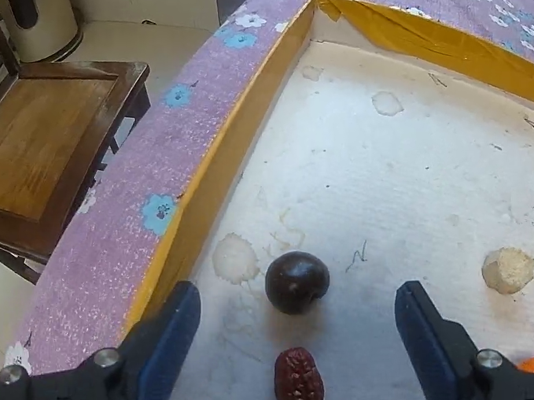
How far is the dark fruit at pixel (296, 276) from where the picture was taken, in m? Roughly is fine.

About 0.14 m

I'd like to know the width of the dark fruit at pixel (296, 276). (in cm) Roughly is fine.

About 3 cm

